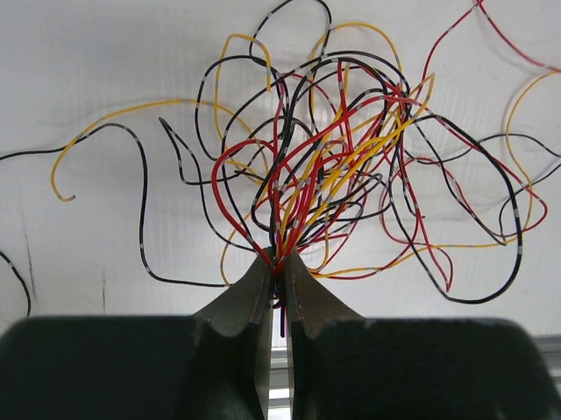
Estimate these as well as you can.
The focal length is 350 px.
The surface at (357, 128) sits 21cm from the camera.
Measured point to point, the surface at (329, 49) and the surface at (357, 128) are 5cm apart.
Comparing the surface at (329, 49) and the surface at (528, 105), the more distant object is the surface at (528, 105).
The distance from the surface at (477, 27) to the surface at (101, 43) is 23cm.
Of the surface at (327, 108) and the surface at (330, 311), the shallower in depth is the surface at (330, 311).
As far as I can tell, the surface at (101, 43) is 18cm from the camera.
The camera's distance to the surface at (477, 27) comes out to 20cm.
